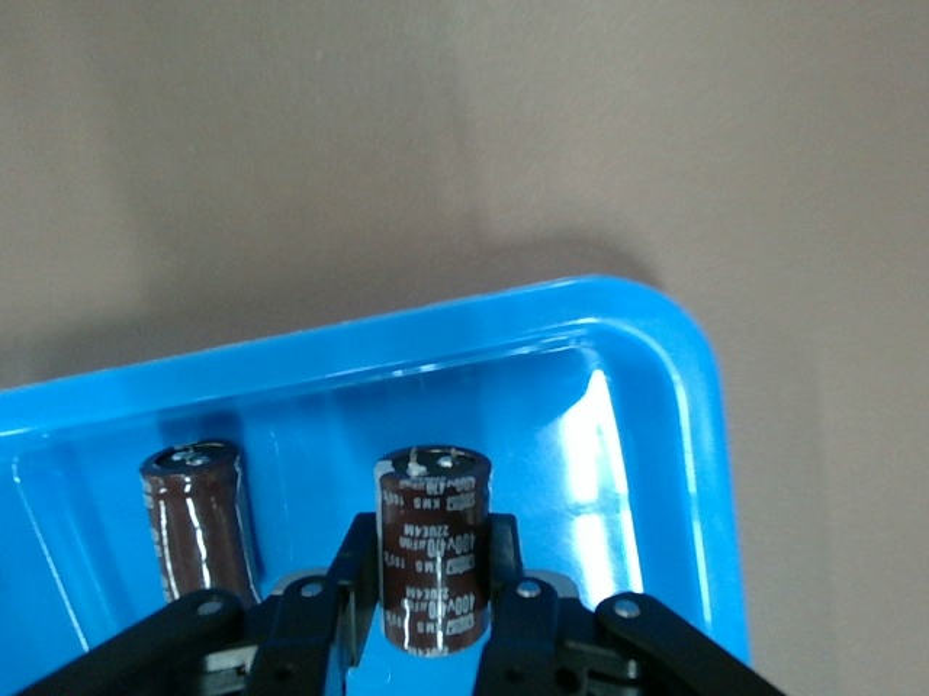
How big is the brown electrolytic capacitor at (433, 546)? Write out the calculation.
Real size ≈ 5.3 cm
Opposite edges: (433, 445), (433, 656)
Size in the image = 656 - 445 = 211 px
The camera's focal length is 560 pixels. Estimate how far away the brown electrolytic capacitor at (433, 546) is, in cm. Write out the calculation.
Depth = focal length × real size / size in the image = 560 × 5.3 / 211 = 14.1 cm
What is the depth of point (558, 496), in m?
0.193
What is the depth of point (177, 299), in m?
0.187
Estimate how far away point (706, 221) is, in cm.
17.4
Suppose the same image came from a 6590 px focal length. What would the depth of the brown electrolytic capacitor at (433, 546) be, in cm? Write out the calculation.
Depth = focal length × real size / size in the image = 6590 × 5.3 / 211 = 165.5 cm
